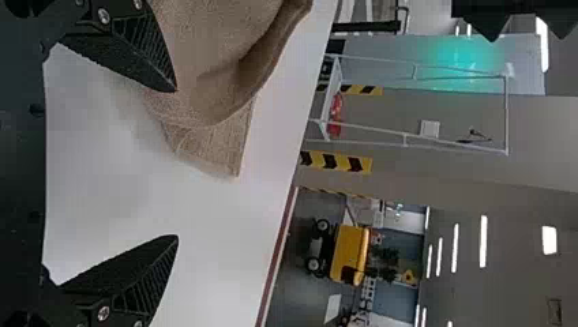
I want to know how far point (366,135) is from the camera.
It's roughly 222.2 centimeters from the lens.
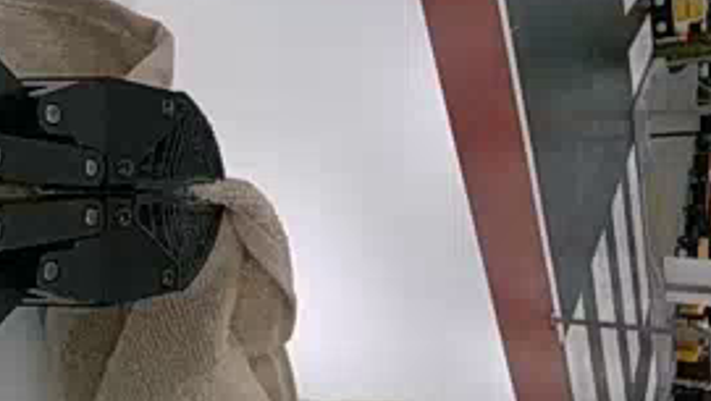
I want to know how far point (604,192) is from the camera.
It's roughly 501.9 centimeters from the lens.
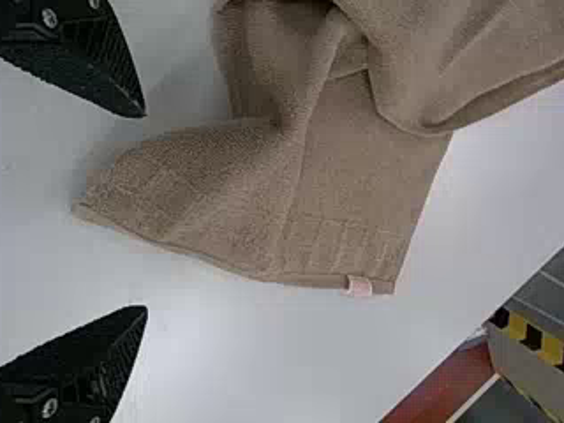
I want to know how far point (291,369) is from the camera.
It's roughly 42.4 centimeters from the lens.
